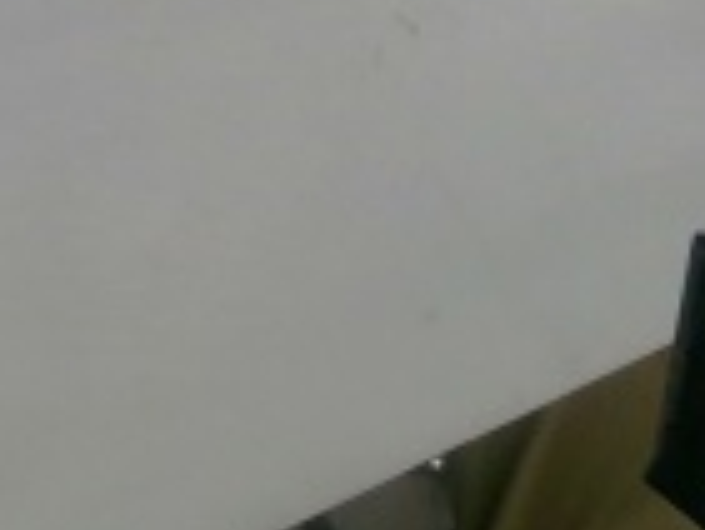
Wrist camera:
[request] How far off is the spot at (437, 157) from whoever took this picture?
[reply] 338 mm
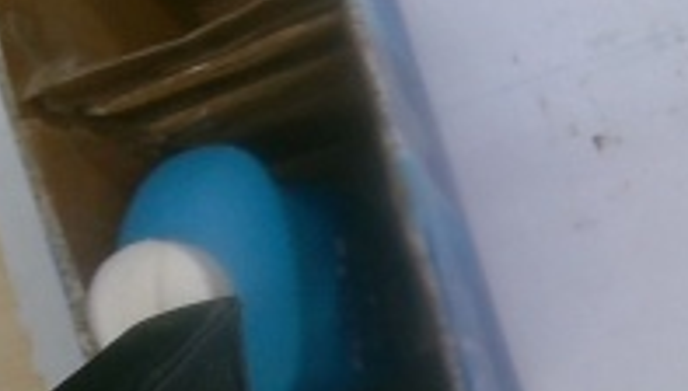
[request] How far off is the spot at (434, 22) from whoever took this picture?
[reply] 388 mm
